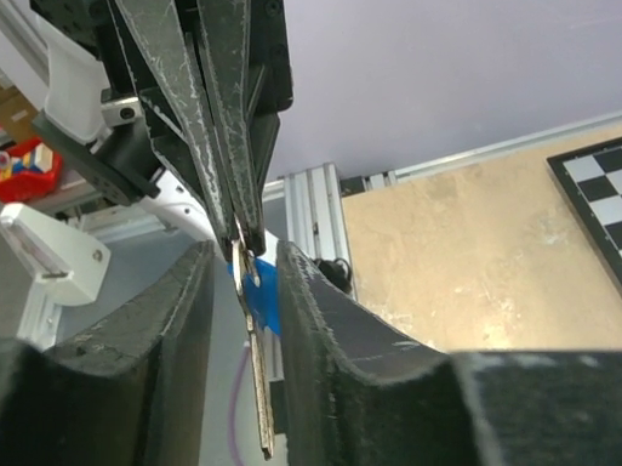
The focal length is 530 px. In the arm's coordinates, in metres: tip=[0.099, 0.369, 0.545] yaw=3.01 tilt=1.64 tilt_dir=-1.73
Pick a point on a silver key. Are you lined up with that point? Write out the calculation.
Silver key: pixel (241, 257)
Where the gripper would land if it went straight down: (245, 287)
Offset right in the image ≈ 0.000 m
Offset up in the image ≈ 0.008 m
Image right, in the arm's axes = (cos(yaw), sin(yaw)) = (cos(3.01), sin(3.01)) = (-0.991, 0.131)
Image up, in the arm's axes = (-sin(yaw), cos(yaw)) = (-0.131, -0.991)
Move = offset right · image right + offset up · image up = 0.000 · (-0.991, 0.131) + 0.008 · (-0.131, -0.991) = (-0.001, -0.008) m
New position = tip + move = (0.099, 0.369) + (-0.001, -0.008) = (0.098, 0.361) m
Length of the move = √((-0.001)² + (-0.008)²) = 0.008 m
Lined up (within 0.02 m)? 0.008 < 0.02, so yes
